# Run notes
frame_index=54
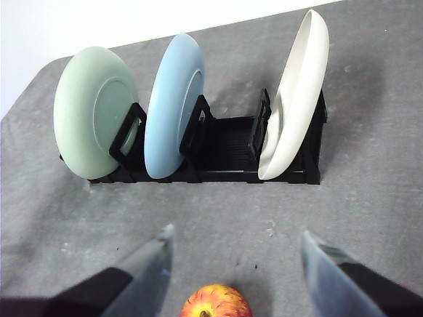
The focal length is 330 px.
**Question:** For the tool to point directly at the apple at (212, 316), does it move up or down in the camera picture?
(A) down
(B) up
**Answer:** (A) down

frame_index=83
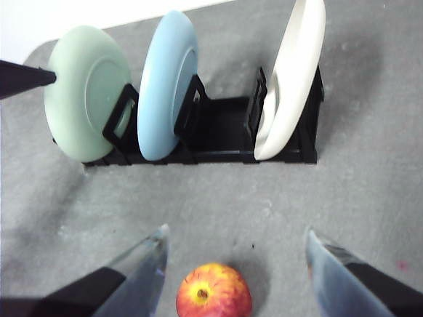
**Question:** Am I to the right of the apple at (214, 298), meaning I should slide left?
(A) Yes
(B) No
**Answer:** (A) Yes

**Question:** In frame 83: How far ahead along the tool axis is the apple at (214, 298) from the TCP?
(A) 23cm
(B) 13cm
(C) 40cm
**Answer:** (B) 13cm

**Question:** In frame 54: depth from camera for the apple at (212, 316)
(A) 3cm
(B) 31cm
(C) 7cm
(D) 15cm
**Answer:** (B) 31cm

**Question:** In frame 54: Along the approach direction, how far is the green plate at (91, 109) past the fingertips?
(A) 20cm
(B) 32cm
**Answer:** (B) 32cm

